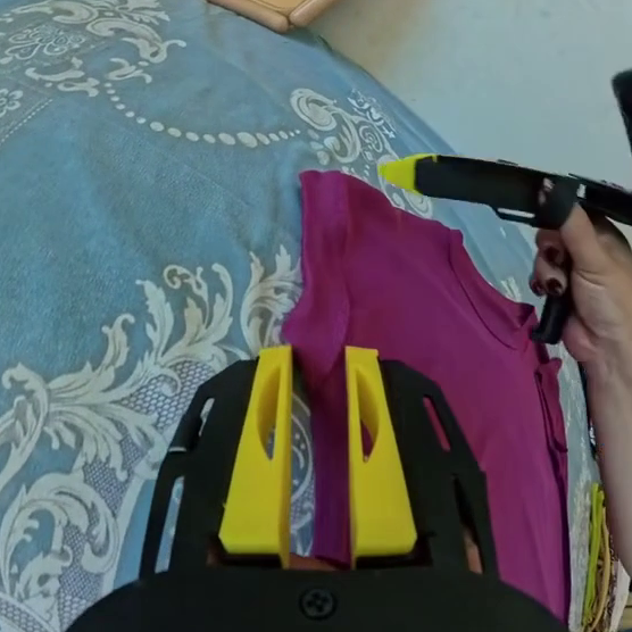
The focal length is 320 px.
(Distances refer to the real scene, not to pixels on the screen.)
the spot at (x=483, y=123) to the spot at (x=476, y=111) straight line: 34 mm
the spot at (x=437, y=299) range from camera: 358 mm
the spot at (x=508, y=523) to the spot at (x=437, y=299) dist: 307 mm
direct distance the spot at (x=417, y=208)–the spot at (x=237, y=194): 290 mm
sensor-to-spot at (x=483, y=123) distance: 646 mm
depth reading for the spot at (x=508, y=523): 309 mm
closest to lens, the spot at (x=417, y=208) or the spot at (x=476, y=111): the spot at (x=417, y=208)
